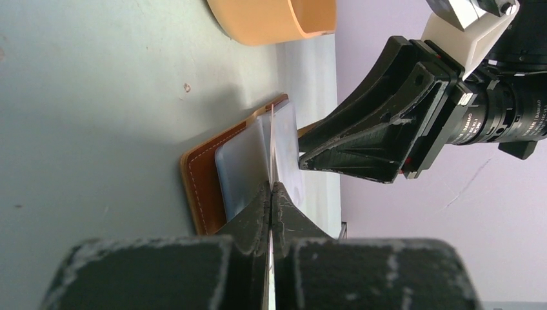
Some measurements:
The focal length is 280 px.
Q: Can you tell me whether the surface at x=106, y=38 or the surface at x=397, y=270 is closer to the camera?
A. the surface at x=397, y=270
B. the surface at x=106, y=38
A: A.
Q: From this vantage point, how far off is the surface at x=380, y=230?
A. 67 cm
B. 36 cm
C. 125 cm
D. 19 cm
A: A.
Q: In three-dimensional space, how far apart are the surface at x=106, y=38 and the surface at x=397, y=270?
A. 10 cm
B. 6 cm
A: A.
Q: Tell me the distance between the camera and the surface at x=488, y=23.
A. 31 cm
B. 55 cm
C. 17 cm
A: C.
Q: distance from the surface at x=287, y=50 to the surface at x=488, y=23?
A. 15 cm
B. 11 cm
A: A.
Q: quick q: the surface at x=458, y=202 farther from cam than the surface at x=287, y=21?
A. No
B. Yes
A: B.
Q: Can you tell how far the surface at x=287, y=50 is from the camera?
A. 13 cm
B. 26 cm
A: B.
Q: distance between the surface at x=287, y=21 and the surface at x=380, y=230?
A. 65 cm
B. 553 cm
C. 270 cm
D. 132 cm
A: A.
